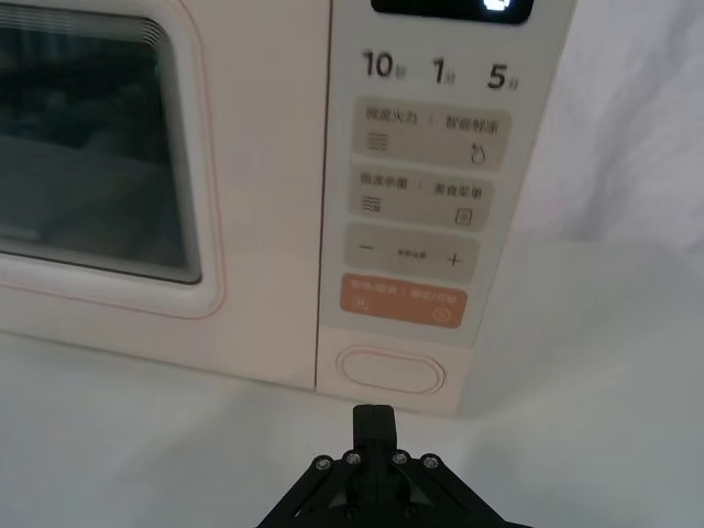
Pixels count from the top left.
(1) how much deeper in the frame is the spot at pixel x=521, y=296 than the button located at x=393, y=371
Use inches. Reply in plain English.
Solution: 5.6 in behind.
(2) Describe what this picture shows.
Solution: A black gripper points toward the front of a pale pink microwave with a control panel, which stands on a white surface.
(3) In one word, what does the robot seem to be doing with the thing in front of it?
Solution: Pressing
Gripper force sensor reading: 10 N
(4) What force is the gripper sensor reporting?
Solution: The gripper force sensor reports 10 N.
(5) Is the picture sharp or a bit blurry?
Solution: The picture is a bit blurry, and the small print is hard to read.
